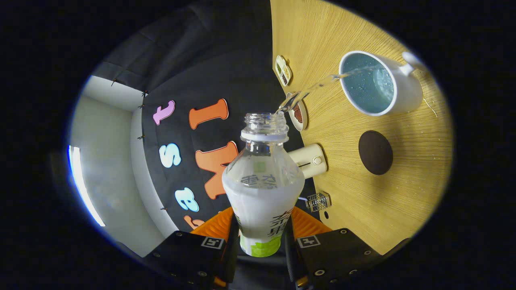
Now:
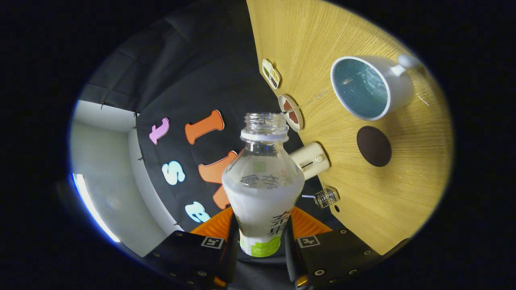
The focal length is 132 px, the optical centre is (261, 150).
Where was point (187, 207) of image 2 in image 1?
[177, 192]
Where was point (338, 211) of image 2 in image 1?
[326, 217]
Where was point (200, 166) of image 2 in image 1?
[198, 152]
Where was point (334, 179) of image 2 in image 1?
[329, 183]
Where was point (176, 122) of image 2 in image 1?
[182, 106]
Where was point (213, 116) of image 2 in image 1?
[219, 104]
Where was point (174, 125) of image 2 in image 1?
[179, 109]
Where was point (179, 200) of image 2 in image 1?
[170, 184]
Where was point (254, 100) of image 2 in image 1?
[262, 95]
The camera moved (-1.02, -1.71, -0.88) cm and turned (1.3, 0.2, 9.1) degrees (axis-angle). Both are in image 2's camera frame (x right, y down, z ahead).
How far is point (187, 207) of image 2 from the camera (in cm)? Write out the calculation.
Match in image 1: (177, 192)
Lens distortion: too large to triangulate
Estimated depth ≈ 84.8 cm
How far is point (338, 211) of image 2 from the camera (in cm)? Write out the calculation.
Match in image 1: (326, 217)
Lens distortion: too large to triangulate
Estimated depth ≈ 54.0 cm
